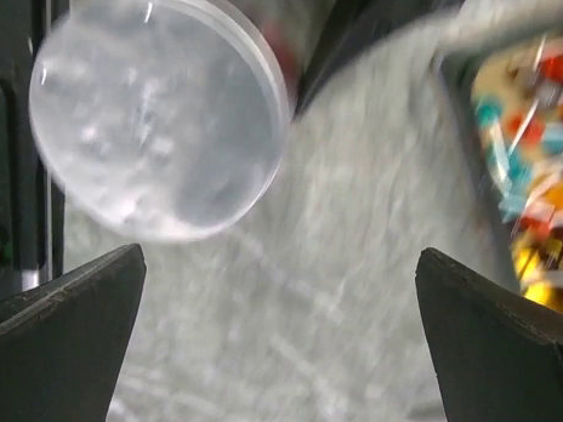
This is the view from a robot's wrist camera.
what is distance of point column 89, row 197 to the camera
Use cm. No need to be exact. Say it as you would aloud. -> Seventeen centimetres
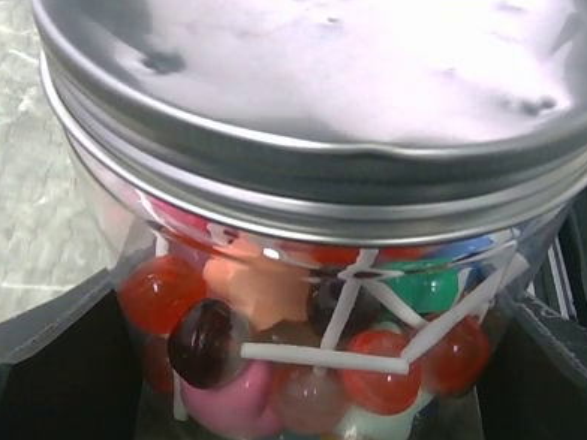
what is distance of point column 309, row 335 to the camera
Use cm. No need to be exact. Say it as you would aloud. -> Eight centimetres
